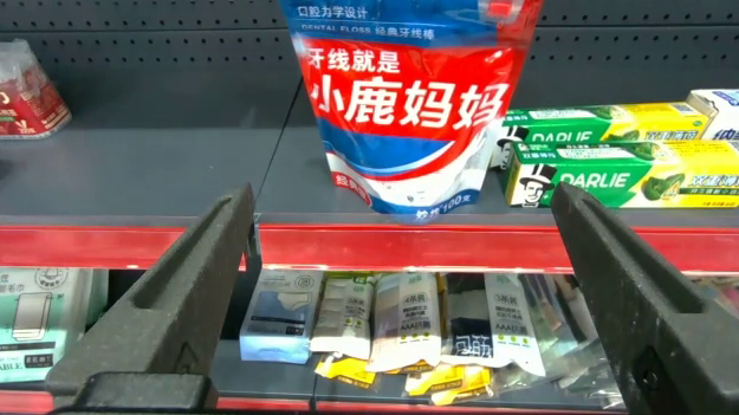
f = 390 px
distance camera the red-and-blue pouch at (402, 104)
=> 25.6 cm
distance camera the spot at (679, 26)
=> 48.9 cm
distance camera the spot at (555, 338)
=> 66.3 cm
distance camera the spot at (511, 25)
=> 21.4 cm
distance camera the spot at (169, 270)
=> 9.1 cm
